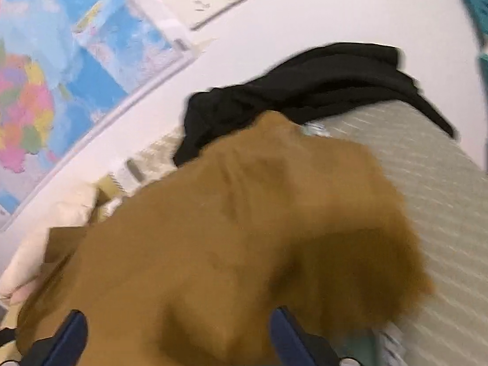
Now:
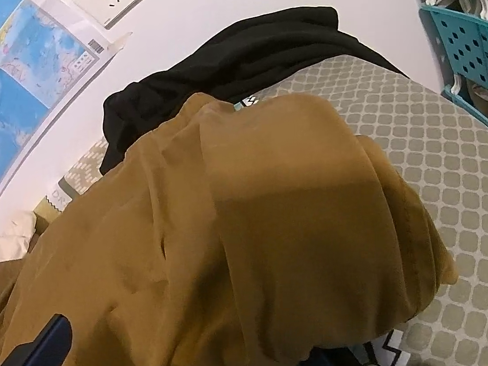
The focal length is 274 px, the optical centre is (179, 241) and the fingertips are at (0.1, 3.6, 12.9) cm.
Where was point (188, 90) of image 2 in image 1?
[265, 106]
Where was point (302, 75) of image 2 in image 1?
[362, 113]
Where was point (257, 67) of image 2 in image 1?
[326, 99]
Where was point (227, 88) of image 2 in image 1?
[298, 112]
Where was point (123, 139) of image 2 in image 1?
[201, 139]
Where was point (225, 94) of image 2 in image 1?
[296, 116]
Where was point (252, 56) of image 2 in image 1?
[323, 88]
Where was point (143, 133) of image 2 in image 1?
[218, 136]
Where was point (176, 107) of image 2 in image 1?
[250, 118]
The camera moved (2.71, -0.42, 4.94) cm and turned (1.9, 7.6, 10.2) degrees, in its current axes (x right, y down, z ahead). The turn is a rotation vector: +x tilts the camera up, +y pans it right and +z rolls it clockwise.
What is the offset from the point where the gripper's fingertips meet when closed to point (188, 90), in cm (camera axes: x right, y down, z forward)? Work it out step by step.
In image 1: (265, 106)
Lens distortion: too large to triangulate
Depth by eye ≈ 28.8 cm
Right of the camera ≈ 1.0 cm
Down from the camera ≈ -17.9 cm
Offset = (right, down, depth) - fingertips = (1.0, -17.9, 28.8) - (0.1, 3.6, 12.9) = (0.9, -21.5, 15.9) cm
Would closing now pinch that exact spot? no
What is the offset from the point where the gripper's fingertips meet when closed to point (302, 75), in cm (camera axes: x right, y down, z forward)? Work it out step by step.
In image 1: (362, 113)
Lens distortion: too large to triangulate
Depth by eye ≈ 21.6 cm
Right of the camera ≈ 12.3 cm
Down from the camera ≈ -16.6 cm
Offset = (right, down, depth) - fingertips = (12.3, -16.6, 21.6) - (0.1, 3.6, 12.9) = (12.2, -20.2, 8.7) cm
Would closing now pinch that exact spot? no
